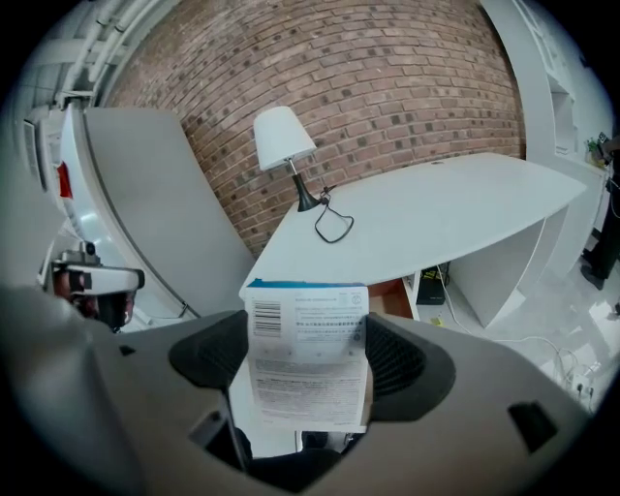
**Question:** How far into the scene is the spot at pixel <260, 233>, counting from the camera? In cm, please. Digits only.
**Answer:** 90.7

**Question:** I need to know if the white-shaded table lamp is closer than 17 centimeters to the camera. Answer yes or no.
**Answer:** no

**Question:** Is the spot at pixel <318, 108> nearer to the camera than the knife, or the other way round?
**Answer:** no knife in this image

